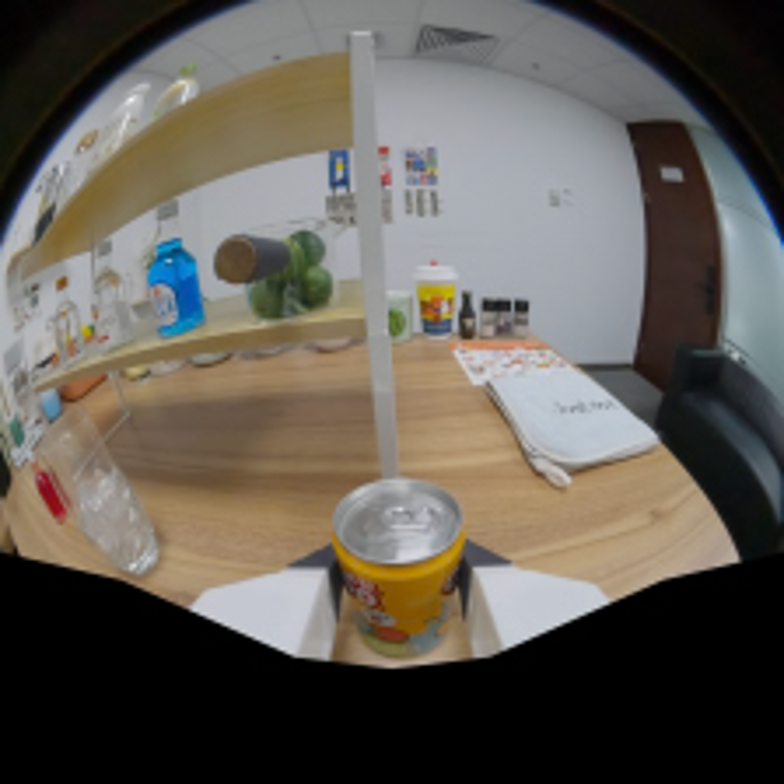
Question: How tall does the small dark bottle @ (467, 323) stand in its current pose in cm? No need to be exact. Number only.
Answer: 9

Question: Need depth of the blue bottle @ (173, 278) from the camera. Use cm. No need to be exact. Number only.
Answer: 15

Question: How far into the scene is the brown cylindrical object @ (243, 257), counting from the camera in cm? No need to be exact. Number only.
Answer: 10

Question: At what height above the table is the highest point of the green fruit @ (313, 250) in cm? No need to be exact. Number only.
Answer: 21

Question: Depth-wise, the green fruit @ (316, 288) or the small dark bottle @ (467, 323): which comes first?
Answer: green fruit

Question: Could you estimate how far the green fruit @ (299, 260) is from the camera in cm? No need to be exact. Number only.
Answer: 15

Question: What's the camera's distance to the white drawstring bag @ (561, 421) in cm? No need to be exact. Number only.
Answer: 30

